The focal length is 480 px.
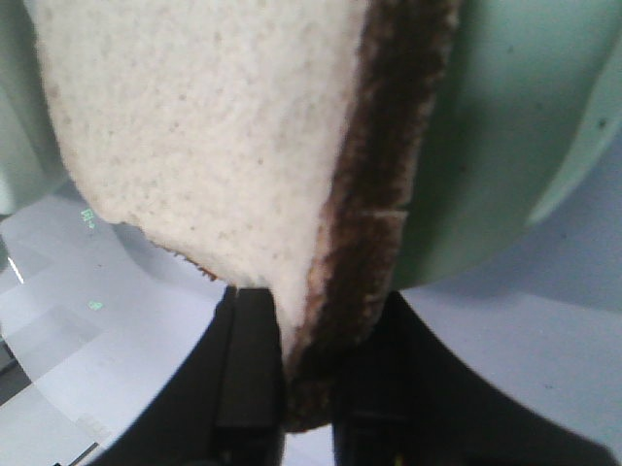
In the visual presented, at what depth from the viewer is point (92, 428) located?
1.965 feet

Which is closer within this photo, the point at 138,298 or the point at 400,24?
the point at 400,24

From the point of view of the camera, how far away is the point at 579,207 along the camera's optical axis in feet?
0.352

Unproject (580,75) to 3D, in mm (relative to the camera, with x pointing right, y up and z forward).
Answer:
(48, 24, 85)

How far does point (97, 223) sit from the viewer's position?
0.931ft

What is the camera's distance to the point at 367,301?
0.284 ft

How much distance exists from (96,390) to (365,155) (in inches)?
20.08

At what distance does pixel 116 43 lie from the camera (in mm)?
112

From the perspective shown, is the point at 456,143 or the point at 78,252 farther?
the point at 78,252

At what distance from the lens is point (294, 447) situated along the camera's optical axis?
0.863ft

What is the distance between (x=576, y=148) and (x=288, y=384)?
0.073 m

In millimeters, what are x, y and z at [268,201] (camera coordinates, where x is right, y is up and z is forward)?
(-9, 2, 95)

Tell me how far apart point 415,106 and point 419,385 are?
4.5 cm

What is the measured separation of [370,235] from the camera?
0.081 metres

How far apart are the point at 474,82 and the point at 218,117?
50 mm

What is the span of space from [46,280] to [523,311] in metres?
0.398

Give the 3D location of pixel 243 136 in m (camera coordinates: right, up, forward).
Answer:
(-0.014, 0.015, 0.095)

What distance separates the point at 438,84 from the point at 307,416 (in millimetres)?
68

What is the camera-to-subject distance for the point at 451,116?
0.086m

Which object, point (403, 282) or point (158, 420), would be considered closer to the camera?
point (158, 420)

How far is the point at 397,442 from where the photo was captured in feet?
0.263

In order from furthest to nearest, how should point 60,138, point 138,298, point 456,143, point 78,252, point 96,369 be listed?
point 96,369 > point 78,252 > point 138,298 > point 60,138 > point 456,143

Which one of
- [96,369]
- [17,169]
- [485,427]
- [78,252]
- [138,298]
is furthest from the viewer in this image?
[96,369]
